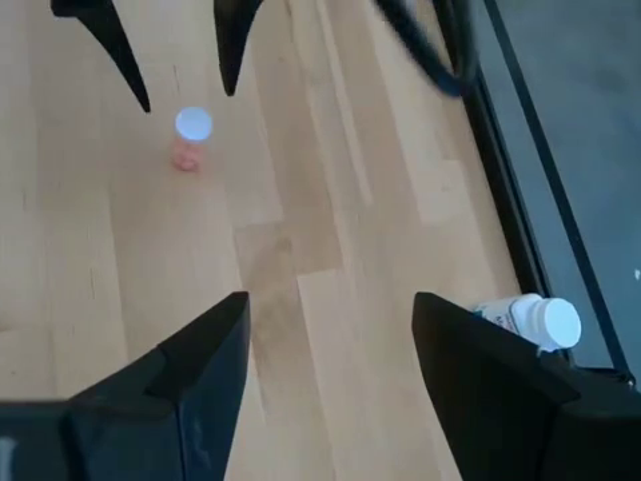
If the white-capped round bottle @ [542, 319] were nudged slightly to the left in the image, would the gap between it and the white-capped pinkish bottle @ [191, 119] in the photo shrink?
Yes
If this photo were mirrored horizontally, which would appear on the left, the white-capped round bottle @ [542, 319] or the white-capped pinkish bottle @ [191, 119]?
The white-capped round bottle
